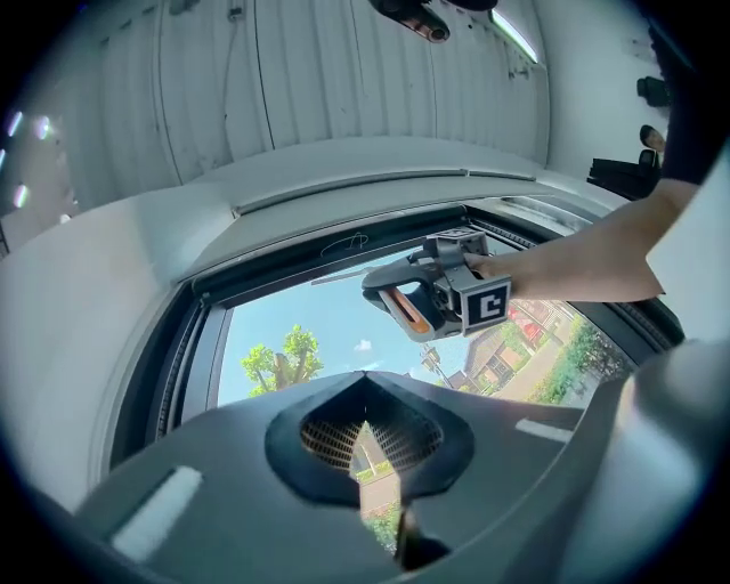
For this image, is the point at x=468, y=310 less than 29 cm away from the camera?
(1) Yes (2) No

1

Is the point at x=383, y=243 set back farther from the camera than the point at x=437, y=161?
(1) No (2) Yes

1

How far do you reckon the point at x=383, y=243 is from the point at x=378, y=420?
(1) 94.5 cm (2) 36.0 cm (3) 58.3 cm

2

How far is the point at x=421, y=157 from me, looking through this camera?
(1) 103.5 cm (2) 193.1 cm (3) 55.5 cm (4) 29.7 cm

1

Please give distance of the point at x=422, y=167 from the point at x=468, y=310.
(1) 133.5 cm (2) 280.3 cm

1

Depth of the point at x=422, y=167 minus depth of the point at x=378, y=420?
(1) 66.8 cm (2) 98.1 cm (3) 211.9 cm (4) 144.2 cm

2

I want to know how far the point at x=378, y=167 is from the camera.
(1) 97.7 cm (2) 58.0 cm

1

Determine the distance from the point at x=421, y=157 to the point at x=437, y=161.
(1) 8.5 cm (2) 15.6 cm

2

